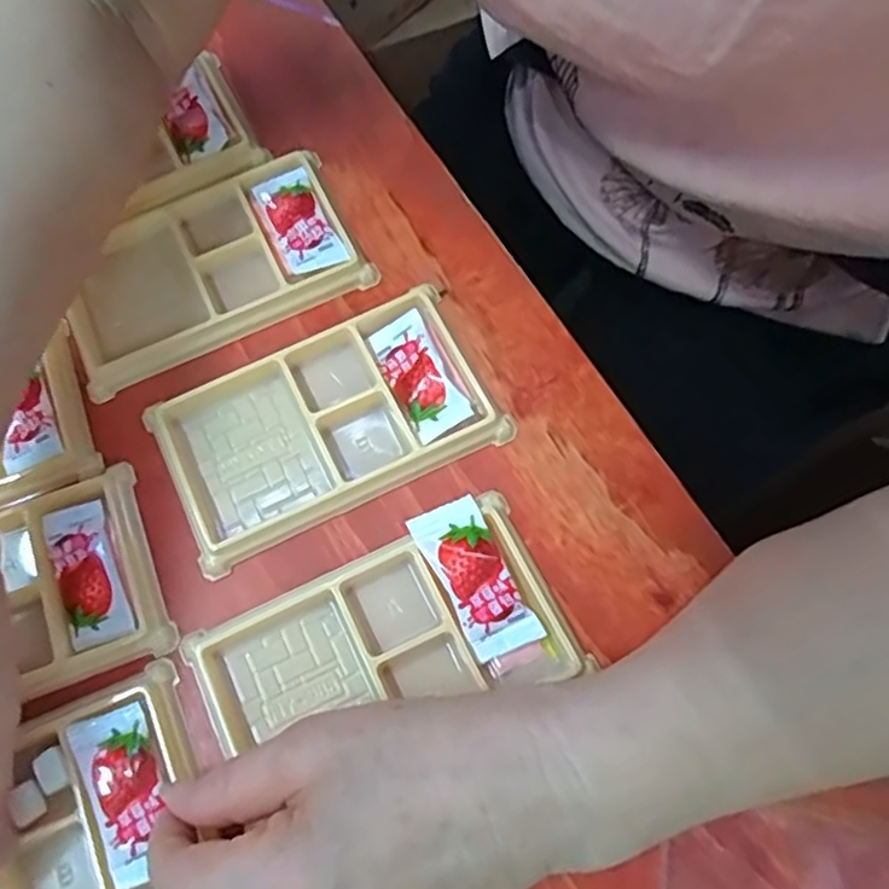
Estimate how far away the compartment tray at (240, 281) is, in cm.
32.8
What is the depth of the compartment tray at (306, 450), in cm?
30.1
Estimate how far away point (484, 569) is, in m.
0.272
